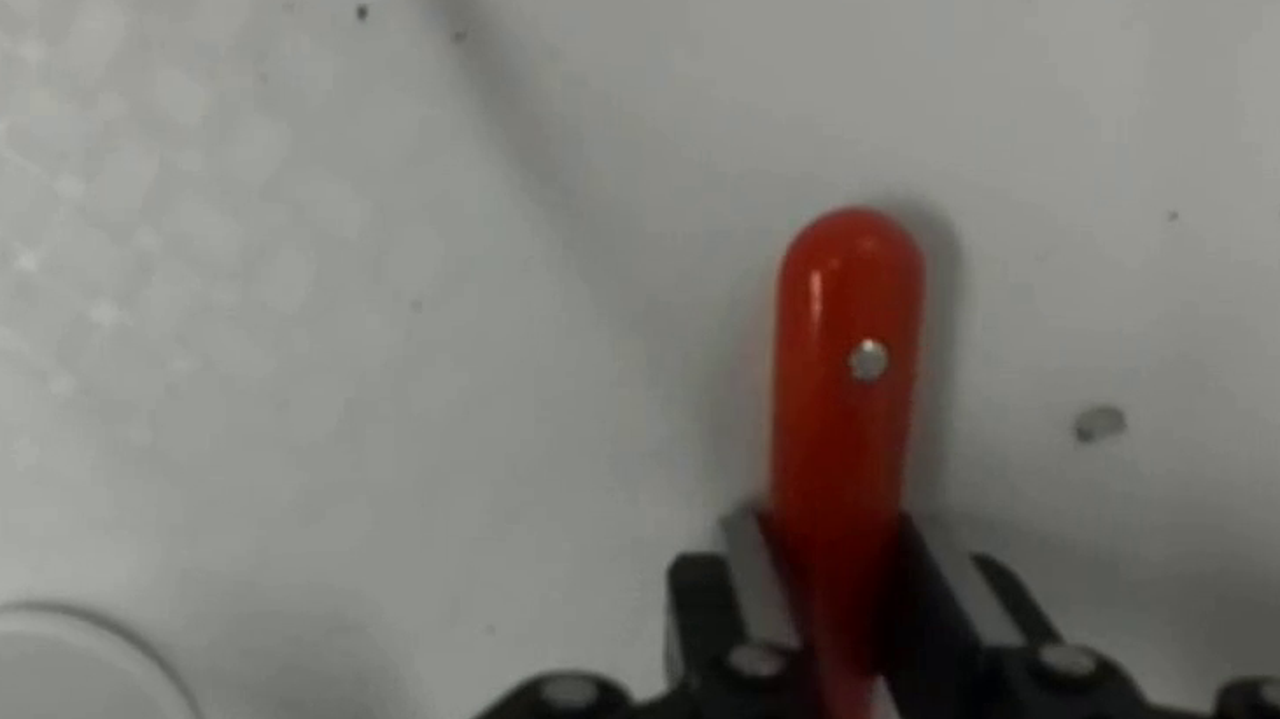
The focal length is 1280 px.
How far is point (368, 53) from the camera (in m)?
0.158
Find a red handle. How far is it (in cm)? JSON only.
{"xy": [846, 308], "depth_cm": 15.0}
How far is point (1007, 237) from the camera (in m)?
0.160
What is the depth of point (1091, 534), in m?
0.171
